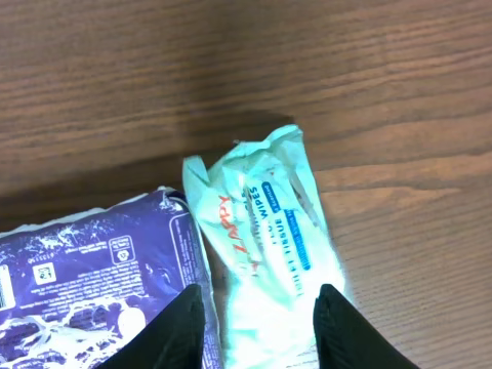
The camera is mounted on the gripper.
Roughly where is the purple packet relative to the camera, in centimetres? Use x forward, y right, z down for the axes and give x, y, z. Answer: (13.9, -9.0, 4.7)
